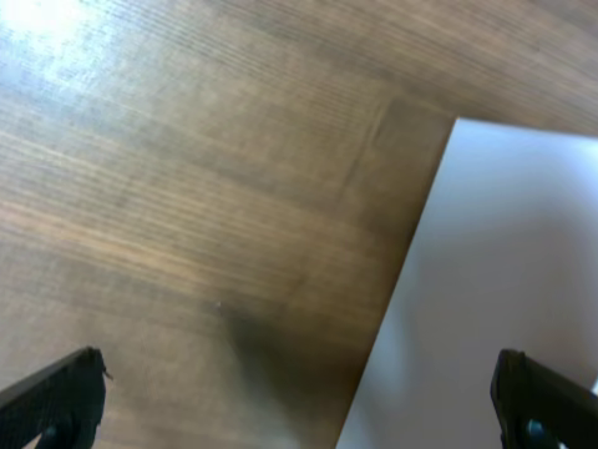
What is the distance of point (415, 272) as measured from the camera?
0.163 metres

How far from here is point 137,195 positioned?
0.486 feet

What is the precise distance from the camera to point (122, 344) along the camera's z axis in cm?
16.6

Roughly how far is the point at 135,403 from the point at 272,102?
0.140 meters

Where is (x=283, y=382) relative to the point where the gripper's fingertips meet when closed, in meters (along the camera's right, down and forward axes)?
(-0.007, 0.037, 0.087)

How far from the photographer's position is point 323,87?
145 mm

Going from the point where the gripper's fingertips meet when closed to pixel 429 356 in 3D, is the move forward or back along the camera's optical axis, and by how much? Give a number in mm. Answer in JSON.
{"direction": "forward", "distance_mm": 53}

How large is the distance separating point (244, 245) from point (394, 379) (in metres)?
0.082

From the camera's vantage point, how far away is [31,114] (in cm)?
13.5

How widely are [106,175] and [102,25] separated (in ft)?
0.161

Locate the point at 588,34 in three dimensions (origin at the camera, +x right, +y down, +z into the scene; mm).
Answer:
(110, -72, 151)

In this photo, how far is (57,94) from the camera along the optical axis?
5.29 inches

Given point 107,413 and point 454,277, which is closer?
point 454,277

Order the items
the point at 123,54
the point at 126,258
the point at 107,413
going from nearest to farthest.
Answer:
the point at 123,54, the point at 126,258, the point at 107,413

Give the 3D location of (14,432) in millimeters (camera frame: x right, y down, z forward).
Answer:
(-47, 34, 67)

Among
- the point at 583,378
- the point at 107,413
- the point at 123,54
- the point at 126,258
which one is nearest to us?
the point at 583,378

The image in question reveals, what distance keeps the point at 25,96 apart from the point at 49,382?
4.03 inches

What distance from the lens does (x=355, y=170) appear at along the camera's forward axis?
6.13 inches

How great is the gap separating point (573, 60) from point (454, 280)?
9.7 centimetres

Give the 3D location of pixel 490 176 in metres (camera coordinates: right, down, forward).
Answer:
(0.064, -0.016, 0.134)

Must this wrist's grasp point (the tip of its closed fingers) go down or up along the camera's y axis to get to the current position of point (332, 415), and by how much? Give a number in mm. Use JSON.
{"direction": "down", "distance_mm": 57}

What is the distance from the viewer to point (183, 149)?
0.145m

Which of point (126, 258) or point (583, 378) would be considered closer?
point (583, 378)

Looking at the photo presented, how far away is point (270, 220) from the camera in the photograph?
0.517ft

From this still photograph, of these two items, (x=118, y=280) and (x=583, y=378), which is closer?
(x=583, y=378)

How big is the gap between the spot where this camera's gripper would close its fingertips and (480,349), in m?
0.066

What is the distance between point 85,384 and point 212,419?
0.111 m
